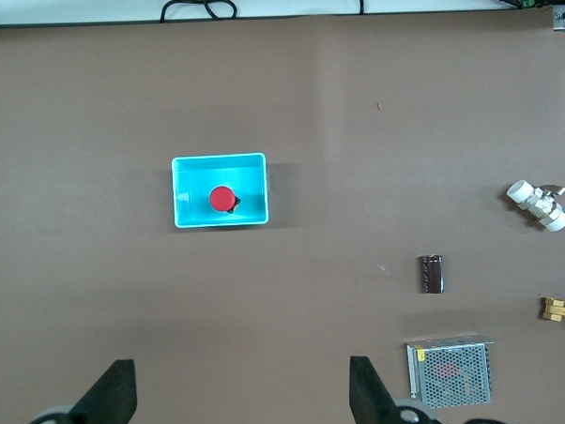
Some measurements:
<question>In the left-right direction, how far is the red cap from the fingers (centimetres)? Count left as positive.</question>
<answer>+5.8</answer>
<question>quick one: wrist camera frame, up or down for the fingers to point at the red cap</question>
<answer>up</answer>
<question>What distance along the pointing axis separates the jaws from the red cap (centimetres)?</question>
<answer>38.7</answer>
